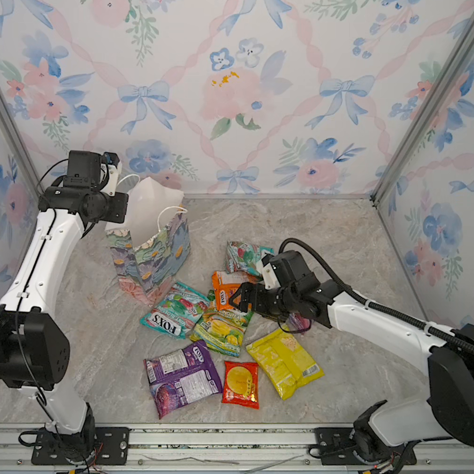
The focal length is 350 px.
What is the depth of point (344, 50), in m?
0.89
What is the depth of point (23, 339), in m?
0.49
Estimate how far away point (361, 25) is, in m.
0.85
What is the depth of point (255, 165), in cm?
117.7
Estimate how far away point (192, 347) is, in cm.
87.8
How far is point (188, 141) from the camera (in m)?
1.10
